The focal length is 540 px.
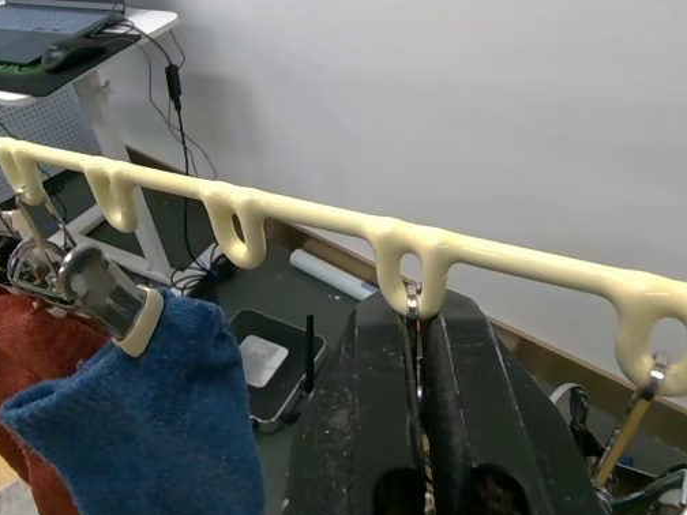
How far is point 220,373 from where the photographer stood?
0.163 metres

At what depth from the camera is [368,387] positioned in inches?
2.66

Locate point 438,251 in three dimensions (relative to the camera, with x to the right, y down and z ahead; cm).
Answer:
(1.4, -0.1, 8.0)

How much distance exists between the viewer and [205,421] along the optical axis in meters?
0.161

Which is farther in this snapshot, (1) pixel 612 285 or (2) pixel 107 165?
(2) pixel 107 165

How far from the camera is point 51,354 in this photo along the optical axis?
0.161 m

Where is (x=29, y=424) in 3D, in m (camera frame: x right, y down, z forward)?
(-0.080, 0.043, 0.139)

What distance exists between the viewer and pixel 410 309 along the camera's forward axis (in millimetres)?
84

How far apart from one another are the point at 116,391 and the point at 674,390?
129 mm

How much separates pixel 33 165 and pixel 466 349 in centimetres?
10.7

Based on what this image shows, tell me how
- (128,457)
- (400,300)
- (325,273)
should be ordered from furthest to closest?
(325,273) > (128,457) > (400,300)

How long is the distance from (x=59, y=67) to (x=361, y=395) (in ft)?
3.366

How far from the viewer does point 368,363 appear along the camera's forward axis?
0.073m

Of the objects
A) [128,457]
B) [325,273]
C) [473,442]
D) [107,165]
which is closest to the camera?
[473,442]

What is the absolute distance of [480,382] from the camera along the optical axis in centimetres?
6.9

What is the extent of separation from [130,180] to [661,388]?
0.107m

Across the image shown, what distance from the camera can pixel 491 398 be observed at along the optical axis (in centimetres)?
6.6

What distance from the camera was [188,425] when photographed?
0.518 feet

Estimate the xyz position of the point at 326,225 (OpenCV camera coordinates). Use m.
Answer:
(-0.003, -0.006, 0.099)

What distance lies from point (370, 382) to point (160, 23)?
3.592 feet

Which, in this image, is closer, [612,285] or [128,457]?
[612,285]
